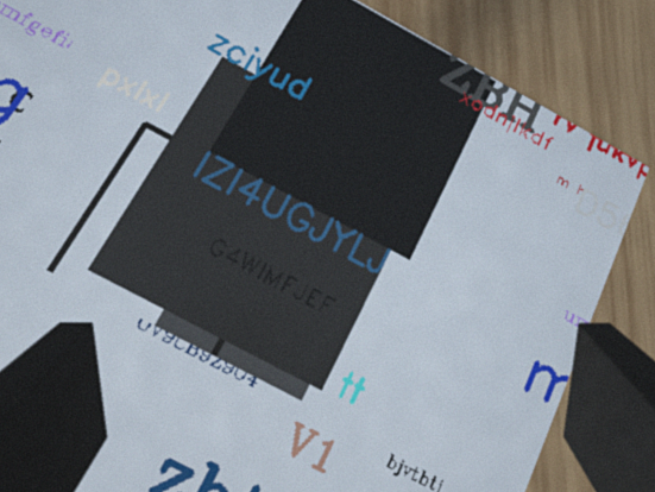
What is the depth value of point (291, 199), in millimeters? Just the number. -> 180
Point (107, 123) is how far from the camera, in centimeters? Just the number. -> 18
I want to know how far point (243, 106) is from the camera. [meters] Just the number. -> 0.18
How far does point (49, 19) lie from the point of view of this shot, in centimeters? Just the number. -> 18
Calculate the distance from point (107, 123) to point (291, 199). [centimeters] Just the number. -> 6
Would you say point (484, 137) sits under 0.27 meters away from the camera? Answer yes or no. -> Yes.
